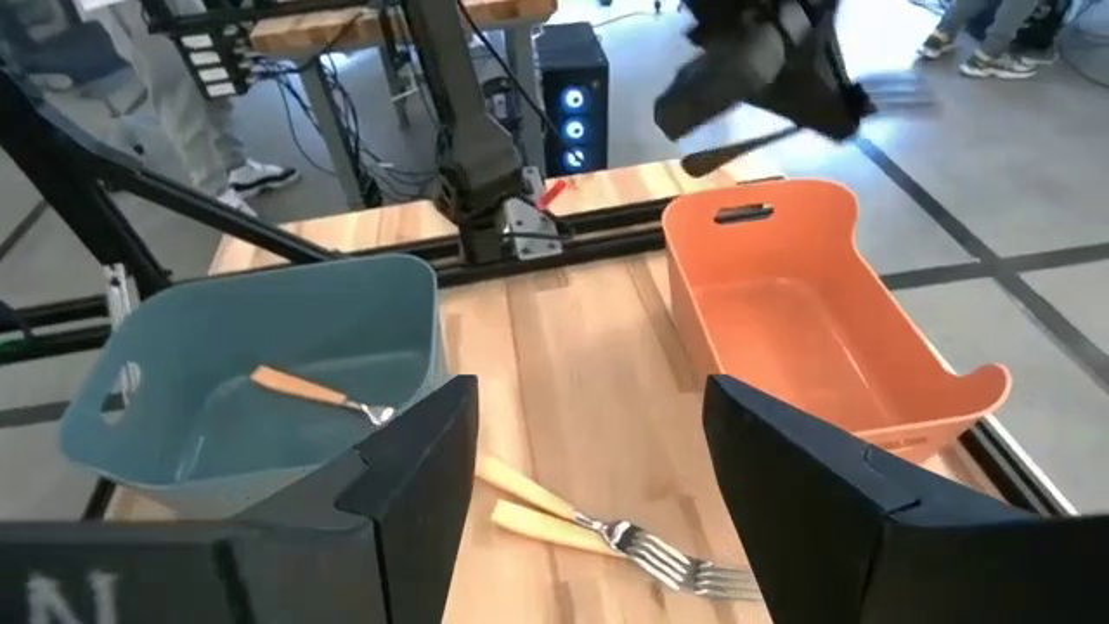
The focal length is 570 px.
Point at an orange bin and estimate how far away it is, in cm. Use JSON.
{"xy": [791, 319], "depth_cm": 56.6}
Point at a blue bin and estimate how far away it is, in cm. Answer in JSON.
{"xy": [214, 441], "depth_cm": 52.4}
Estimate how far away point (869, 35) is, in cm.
308.2
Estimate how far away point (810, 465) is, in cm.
7.3
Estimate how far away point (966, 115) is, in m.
2.438
